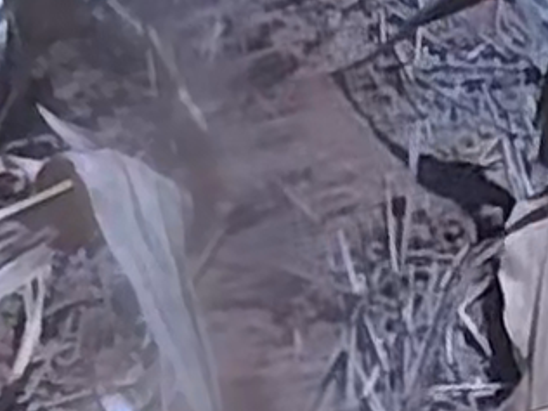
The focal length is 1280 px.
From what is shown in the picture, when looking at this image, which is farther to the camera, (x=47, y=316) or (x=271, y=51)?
(x=271, y=51)

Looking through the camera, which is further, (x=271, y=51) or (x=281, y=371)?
(x=271, y=51)

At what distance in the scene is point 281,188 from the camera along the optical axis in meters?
1.007

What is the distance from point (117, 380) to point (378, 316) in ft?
0.619

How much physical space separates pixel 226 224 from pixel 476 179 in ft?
0.693

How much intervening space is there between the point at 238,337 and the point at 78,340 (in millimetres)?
111

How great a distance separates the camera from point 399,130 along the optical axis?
1.074 m

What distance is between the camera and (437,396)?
0.892m

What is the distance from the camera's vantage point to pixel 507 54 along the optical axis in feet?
3.866

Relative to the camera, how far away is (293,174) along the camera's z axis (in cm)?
101.5

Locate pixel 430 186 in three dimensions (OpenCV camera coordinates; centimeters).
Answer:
(12.5, -1.5, 102.3)

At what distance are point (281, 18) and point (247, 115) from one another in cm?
12.6

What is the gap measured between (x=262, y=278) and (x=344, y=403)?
0.436 feet

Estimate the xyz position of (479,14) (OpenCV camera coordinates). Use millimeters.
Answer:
(191, -178, 1186)

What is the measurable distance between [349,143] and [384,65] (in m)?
0.115

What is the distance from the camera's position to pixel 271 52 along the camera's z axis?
110.4cm

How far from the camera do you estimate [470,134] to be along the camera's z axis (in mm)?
1095

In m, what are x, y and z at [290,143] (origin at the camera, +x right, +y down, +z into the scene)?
(0.014, -0.050, 1.043)

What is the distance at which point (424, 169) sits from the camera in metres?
1.031

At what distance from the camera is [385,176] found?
3.363 feet
